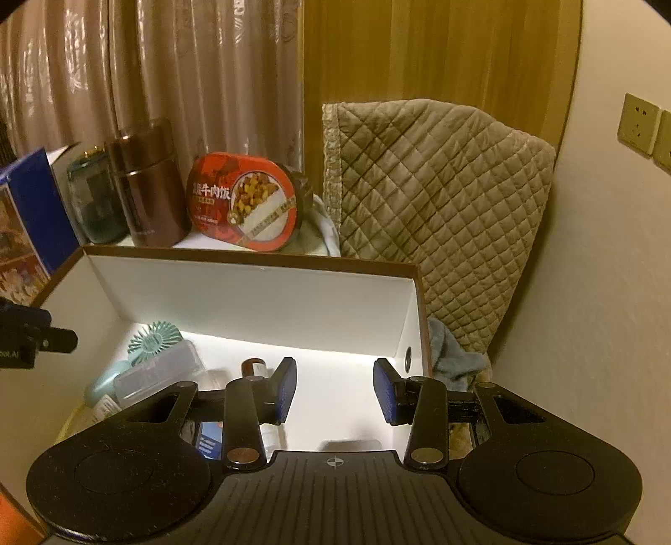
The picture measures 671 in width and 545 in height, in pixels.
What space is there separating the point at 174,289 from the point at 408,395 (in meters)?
0.254

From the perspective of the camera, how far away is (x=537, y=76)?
37.3 centimetres

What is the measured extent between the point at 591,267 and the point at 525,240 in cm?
14.4

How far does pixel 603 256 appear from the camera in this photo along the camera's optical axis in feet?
1.298

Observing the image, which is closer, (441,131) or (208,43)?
(441,131)

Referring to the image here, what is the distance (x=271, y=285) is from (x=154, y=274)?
4.73 inches

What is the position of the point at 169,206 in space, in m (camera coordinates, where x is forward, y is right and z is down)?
(0.420, -0.250, -0.127)

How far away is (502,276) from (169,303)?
568mm

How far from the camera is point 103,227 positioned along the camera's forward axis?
0.433 meters

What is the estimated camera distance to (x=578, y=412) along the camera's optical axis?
1.432 feet

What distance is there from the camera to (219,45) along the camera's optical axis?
0.910m

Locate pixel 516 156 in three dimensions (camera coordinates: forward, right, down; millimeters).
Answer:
(420, 300, -220)

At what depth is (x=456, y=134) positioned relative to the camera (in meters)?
0.416

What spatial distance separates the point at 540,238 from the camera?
57.2 centimetres

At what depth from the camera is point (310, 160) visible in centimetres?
48.9

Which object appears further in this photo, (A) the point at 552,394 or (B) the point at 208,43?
(B) the point at 208,43

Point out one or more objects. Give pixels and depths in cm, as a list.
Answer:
- box (251, 256): 24.2 cm
- fan (155, 339): 27.3 cm

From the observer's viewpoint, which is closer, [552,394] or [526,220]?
[526,220]
